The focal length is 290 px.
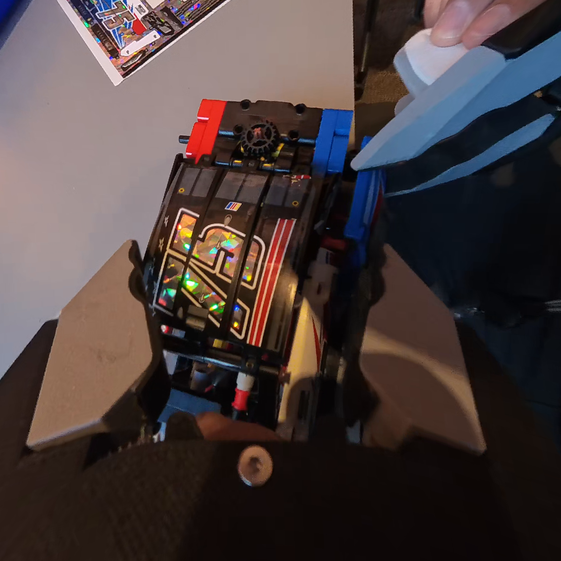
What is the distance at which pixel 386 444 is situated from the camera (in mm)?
70

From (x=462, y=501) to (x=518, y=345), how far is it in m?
0.236

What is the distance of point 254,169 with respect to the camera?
0.472ft

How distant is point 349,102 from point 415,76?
78 mm

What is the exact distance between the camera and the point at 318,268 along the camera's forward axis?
14.2cm

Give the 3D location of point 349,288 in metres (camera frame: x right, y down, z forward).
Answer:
(0.037, 0.003, 0.161)

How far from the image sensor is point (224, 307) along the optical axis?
12.0cm

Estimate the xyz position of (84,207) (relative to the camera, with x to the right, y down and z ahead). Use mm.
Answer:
(-159, -59, 217)

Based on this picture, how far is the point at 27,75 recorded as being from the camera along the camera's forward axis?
247mm

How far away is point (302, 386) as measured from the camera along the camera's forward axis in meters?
0.135

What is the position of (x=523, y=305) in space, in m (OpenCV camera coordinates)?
(0.185, 0.017, 0.240)

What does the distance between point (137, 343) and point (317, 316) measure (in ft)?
0.282

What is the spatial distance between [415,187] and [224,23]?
223 millimetres

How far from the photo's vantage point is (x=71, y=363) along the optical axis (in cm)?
6.9

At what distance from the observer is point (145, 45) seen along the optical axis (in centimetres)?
23.6

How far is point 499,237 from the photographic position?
0.830ft
